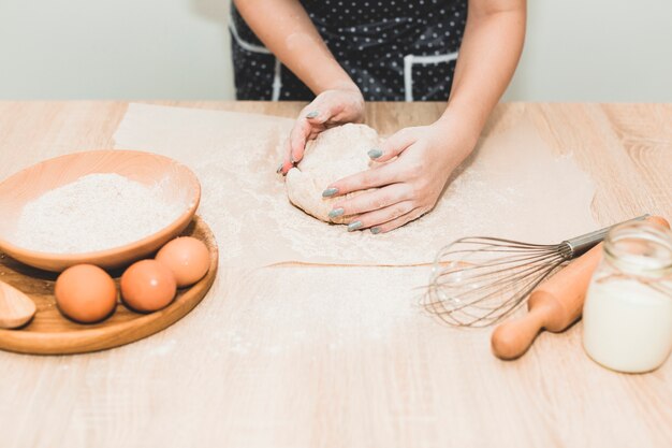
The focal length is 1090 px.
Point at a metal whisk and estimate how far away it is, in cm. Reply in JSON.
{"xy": [494, 275], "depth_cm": 104.1}
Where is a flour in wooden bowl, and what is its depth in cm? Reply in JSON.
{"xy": [93, 216], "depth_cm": 102.0}
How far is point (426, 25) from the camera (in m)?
1.40
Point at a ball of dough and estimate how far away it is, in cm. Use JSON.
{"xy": [330, 167], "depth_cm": 115.8}
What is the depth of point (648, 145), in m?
1.29
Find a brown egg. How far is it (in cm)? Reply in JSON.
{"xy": [85, 293], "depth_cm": 92.5}
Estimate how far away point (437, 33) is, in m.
1.40
